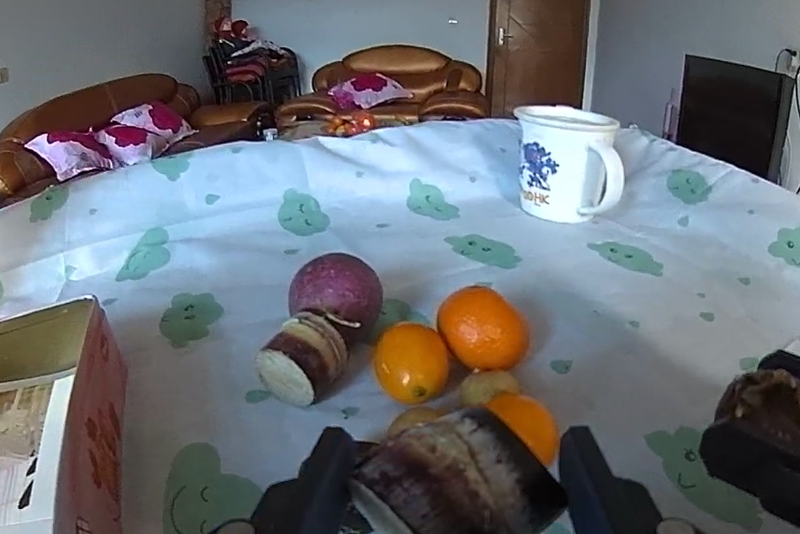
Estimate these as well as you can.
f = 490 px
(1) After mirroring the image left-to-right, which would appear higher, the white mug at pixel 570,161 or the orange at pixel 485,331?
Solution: The white mug.
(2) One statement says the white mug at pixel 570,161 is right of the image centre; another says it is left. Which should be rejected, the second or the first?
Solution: The second.
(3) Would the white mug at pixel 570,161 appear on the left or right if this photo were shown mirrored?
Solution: Left.
